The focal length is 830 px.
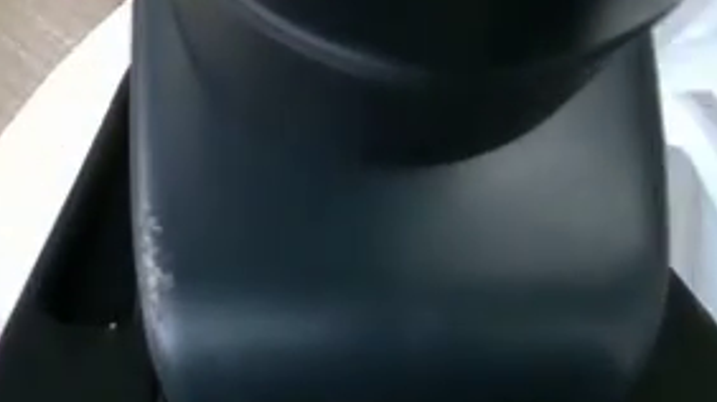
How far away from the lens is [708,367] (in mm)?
84

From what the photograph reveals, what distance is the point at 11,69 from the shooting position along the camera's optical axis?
0.29 m

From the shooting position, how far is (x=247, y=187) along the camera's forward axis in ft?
0.22

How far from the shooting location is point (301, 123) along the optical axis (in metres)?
0.06

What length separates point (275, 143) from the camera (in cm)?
6.7

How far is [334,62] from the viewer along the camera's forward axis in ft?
0.17

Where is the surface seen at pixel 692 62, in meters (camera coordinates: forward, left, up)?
(0.230, -0.087, 0.037)

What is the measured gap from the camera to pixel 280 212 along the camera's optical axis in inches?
2.59

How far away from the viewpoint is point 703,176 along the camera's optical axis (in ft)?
0.83

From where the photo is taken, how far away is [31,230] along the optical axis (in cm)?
21.1

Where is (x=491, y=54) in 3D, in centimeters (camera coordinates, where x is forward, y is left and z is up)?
(5.1, -0.8, 0.9)

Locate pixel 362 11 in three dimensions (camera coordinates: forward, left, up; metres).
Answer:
(0.047, 0.000, 0.011)
